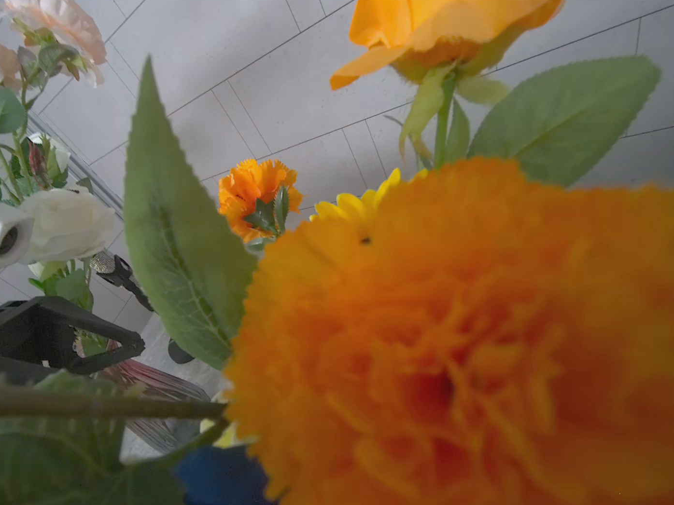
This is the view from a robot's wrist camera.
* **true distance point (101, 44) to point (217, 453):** 31.5 cm
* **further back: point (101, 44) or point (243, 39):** point (243, 39)
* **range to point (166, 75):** 50.2 cm
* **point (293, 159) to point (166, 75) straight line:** 24.6 cm
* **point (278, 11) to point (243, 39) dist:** 6.5 cm
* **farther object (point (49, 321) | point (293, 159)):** point (293, 159)
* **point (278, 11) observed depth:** 40.2 cm
